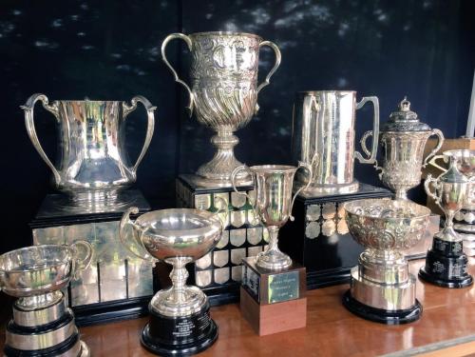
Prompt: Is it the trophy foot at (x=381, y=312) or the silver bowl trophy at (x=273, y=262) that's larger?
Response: Of the trophy foot at (x=381, y=312) and the silver bowl trophy at (x=273, y=262), the bigger one in real life is the silver bowl trophy.

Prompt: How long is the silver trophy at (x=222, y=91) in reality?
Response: The estimated length of the silver trophy at (x=222, y=91) is 0.32 m.

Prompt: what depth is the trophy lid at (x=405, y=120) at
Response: The trophy lid at (x=405, y=120) is at a depth of 1.56 m.

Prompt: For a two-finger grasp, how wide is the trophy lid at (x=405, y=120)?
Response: Edge to edge, the trophy lid at (x=405, y=120) spans 0.10 m.

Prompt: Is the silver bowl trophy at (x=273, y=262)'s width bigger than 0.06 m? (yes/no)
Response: Yes

